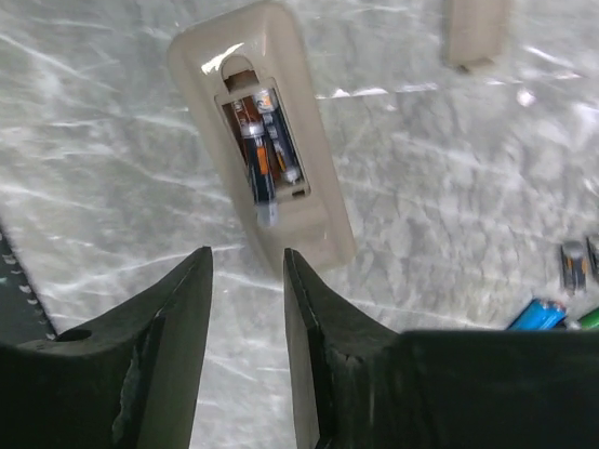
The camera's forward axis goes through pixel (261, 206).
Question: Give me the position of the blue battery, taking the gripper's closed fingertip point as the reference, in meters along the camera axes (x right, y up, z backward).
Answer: (0.181, -0.049, -0.114)

